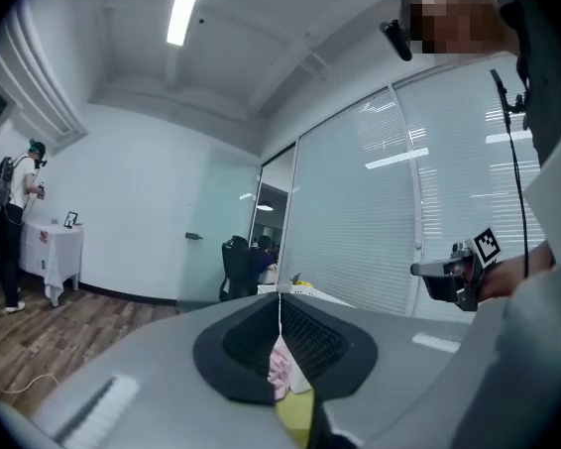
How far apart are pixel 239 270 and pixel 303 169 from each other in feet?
4.493

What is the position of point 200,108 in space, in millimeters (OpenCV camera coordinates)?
(-1362, -1989, 1983)

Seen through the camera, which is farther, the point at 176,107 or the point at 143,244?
the point at 176,107

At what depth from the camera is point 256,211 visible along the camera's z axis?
2.474m

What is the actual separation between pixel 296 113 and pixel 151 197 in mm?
2393

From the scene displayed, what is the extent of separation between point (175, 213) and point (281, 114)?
2.418 metres

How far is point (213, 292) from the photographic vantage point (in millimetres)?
2034

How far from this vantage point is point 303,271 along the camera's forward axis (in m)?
1.265

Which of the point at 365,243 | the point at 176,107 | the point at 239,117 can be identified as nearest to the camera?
the point at 365,243

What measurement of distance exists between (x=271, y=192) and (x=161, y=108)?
2.389 meters

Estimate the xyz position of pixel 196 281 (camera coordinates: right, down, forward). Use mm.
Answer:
(-1202, 835, 1914)

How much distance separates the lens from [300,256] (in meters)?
1.329

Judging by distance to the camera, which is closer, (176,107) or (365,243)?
(365,243)

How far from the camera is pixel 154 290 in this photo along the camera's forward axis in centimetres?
157.8

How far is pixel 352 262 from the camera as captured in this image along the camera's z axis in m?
0.933

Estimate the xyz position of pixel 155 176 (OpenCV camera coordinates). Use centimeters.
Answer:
(-172.0, -65.0, 163.8)

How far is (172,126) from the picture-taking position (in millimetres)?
1733

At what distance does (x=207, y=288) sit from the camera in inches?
78.35

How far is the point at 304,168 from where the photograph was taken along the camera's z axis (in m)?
1.536

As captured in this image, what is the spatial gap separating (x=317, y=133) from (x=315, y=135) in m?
0.032

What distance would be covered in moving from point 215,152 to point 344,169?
6.449 ft

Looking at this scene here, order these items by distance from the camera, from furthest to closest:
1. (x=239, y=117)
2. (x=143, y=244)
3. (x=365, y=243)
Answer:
(x=239, y=117)
(x=143, y=244)
(x=365, y=243)

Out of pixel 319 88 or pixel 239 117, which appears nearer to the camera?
pixel 319 88
